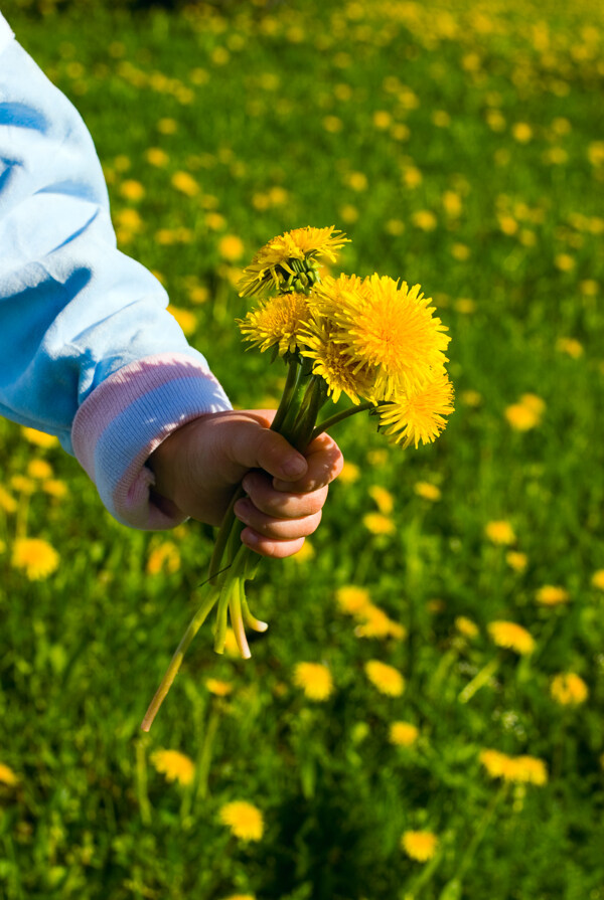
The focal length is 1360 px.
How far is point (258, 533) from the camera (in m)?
0.529
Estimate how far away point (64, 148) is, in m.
0.589
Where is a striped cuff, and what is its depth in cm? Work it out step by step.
Position in the image: (140, 429)
Edge pixels: (106, 506), (176, 355)
Size in pixels = sqrt((176 - 106)^2 + (506 - 355)^2) = 166 px
Actual size: about 7.0 cm
Distance = focal length * actual size / size in pixels = 1360 * 7.0 / 166 = 57.3 cm
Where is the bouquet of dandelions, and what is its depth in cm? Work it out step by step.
Position in the image: (322, 368)
Edge pixels: (145, 730), (374, 276)
Size in pixels = sqrt((374 - 145)^2 + (730 - 276)^2) = 508 px
Actual size: about 17.7 cm
Distance = focal length * actual size / size in pixels = 1360 * 17.7 / 508 = 47.4 cm
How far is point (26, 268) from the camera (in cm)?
57.1
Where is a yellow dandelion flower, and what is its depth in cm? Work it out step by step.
Position in the image: (387, 331)
Edge pixels: (326, 279), (434, 375)
Size in pixels = sqrt((434 - 326)^2 + (375 - 279)^2) = 144 px
Actual size: about 4.9 cm
Distance = focal length * actual size / size in pixels = 1360 * 4.9 / 144 = 46.3 cm
